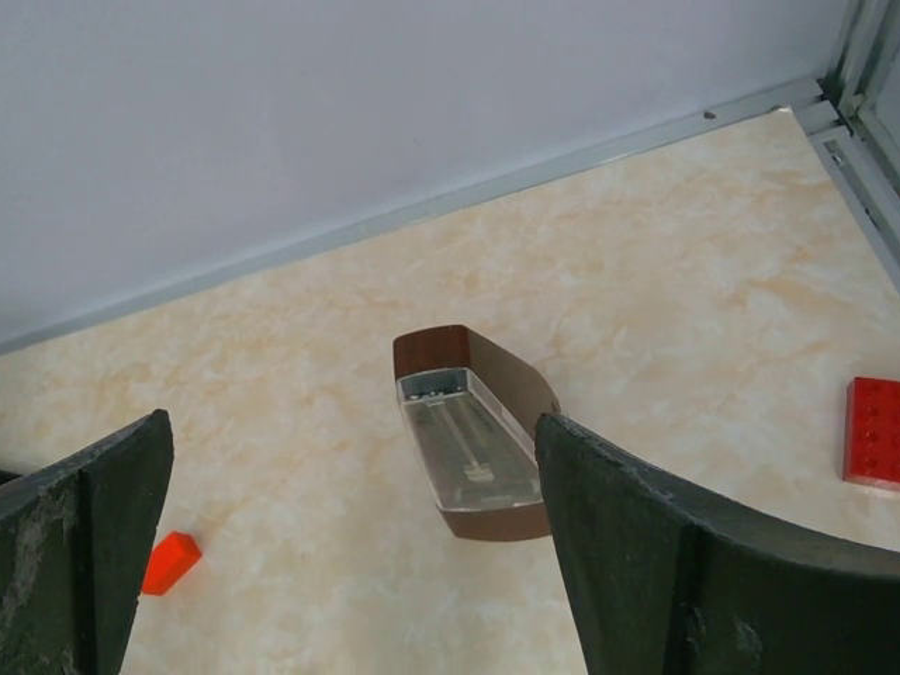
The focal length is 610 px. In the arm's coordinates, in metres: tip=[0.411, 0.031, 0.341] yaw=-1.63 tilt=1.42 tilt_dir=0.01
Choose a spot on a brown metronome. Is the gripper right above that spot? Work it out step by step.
Brown metronome: pixel (474, 394)
Spot straight below the gripper: (545, 599)
Gap right in the image ≈ 0.003 m
Gap up in the image ≈ 0.068 m
Image right, in the arm's axes = (cos(yaw), sin(yaw)) = (cos(-1.63), sin(-1.63)) = (-0.059, -0.998)
Image up, in the arm's axes = (-sin(yaw), cos(yaw)) = (0.998, -0.059)
Move = gap right × image right + gap up × image up = 0.003 × (-0.059, -0.998) + 0.068 × (0.998, -0.059) = (0.068, -0.007) m
Target = tip + move = (0.411, 0.031) + (0.068, -0.007) = (0.479, 0.024) m
Distance to move = √(0.068² + (-0.007)²) = 0.068 m
Lined up (within 0.02 m)? 0.068 ≥ 0.02, so no
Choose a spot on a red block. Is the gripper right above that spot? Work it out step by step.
Red block: pixel (883, 401)
Spot straight below the gripper: (545, 599)
Gap right in the image ≈ 0.220 m
Gap up in the image ≈ 0.096 m
Image right, in the arm's axes = (cos(yaw), sin(yaw)) = (cos(-1.63), sin(-1.63)) = (-0.059, -0.998)
Image up, in the arm's axes = (-sin(yaw), cos(yaw)) = (0.998, -0.059)
Move = gap right × image right + gap up × image up = 0.220 × (-0.059, -0.998) + 0.096 × (0.998, -0.059) = (0.083, -0.225) m
Target = tip + move = (0.411, 0.031) + (0.083, -0.225) = (0.494, -0.194) m
Distance to move = √(0.083² + (-0.225)²) = 0.240 m
Lined up (within 0.02 m)? 0.240 ≥ 0.02, so no
